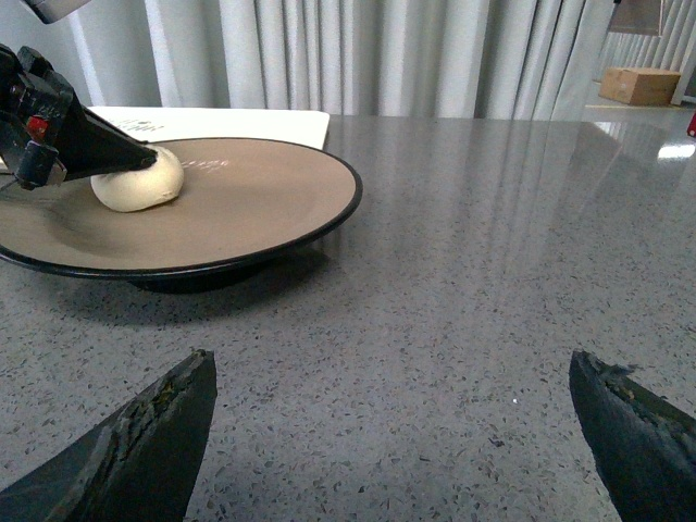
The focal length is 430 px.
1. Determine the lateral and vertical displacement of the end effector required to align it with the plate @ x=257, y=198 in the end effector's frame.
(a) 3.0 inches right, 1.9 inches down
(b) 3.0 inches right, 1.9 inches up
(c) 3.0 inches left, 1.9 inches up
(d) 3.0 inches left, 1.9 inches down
(d)
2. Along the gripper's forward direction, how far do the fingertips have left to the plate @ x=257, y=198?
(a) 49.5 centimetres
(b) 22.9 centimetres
(b)
